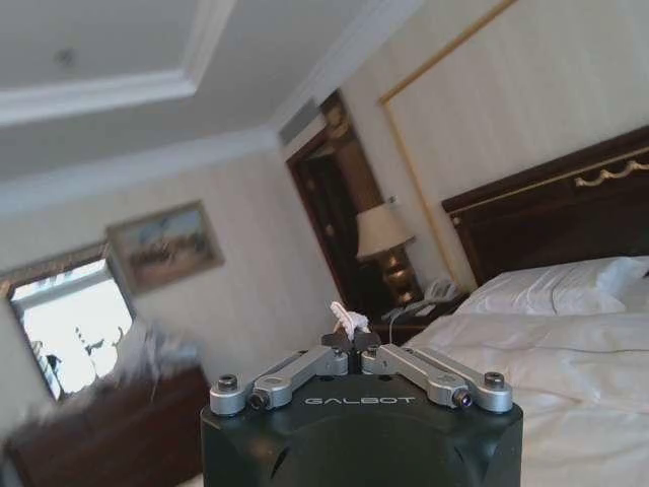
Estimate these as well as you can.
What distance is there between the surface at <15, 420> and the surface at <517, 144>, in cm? approximately 355.0 cm
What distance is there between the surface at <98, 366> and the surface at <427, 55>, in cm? approximately 306.9 cm
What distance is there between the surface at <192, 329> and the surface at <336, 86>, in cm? approximately 226.3 cm
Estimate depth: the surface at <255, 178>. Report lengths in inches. approximately 150.9 in
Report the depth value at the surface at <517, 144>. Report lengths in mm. approximately 2081 mm
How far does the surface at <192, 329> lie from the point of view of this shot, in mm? approximately 3325 mm
